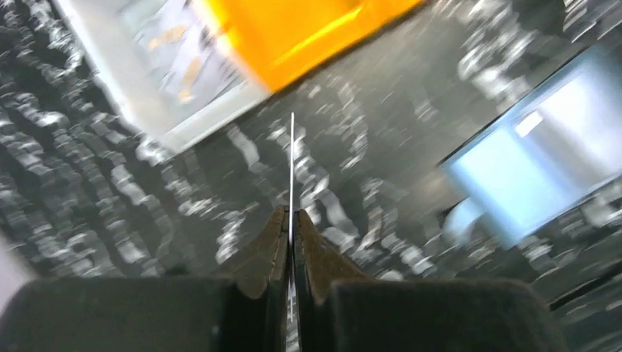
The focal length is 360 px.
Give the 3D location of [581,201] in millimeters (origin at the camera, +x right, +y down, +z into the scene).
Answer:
(243, 23, 329)

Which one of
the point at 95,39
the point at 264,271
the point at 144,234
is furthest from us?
the point at 144,234

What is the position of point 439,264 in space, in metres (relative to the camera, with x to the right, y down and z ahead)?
(0.130, 0.089, 0.368)

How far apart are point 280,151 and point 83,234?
278 mm

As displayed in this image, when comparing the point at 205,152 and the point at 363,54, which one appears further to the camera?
the point at 205,152

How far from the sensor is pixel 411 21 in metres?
0.331

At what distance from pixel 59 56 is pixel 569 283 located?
1.955ft

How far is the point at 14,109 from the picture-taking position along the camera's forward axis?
0.418 m

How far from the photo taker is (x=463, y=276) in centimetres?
36.7

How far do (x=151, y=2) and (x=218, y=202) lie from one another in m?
0.222

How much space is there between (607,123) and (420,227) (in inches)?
7.04

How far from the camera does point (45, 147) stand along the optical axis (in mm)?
421

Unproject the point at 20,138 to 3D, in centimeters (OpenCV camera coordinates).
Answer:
(-36.2, -4.7, 42.4)

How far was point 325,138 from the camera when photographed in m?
0.364

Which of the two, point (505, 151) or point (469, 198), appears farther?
point (469, 198)

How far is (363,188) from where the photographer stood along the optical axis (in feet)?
1.204

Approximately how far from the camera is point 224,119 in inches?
13.54

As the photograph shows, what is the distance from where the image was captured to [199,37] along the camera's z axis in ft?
1.170

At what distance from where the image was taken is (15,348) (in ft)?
0.094

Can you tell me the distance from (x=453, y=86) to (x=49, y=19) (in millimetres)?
447

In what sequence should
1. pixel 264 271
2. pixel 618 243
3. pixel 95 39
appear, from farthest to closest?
pixel 618 243 → pixel 95 39 → pixel 264 271

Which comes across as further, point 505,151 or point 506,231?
point 506,231

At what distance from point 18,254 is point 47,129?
0.180 meters
